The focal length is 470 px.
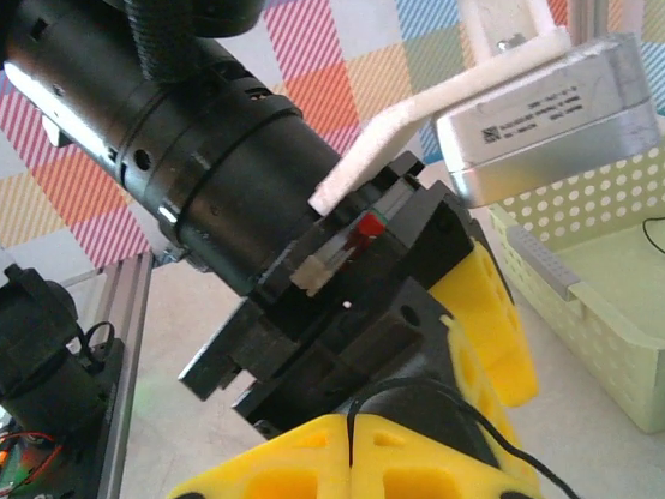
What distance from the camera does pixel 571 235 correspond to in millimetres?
423

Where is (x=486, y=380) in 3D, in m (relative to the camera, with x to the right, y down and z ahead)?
(0.041, 0.035, 0.124)

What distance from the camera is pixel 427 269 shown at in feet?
0.556

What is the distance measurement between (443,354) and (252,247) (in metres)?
0.059

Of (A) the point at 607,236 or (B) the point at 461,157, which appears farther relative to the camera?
(A) the point at 607,236

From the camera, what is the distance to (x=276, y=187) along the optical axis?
132mm

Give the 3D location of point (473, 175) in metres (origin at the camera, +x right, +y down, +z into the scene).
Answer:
(0.034, -0.017, 0.112)

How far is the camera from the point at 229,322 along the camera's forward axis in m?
0.116

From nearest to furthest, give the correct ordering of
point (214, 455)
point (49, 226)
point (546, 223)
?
point (214, 455) → point (546, 223) → point (49, 226)

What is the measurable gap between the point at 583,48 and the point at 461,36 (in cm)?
64.6

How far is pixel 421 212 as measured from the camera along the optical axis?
14.4 centimetres

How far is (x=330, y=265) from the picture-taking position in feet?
0.371

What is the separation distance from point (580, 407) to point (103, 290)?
1.871 ft

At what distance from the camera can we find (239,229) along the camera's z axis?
0.434 feet

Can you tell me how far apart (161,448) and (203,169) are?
0.312 meters

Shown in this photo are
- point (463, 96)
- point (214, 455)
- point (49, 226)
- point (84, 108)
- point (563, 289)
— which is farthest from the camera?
point (49, 226)

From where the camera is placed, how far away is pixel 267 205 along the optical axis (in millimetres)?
131

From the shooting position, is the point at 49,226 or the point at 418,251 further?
the point at 49,226

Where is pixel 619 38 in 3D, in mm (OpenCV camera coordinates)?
(58, -42, 94)

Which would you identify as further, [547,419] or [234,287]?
[547,419]

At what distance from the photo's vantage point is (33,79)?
14.1 centimetres
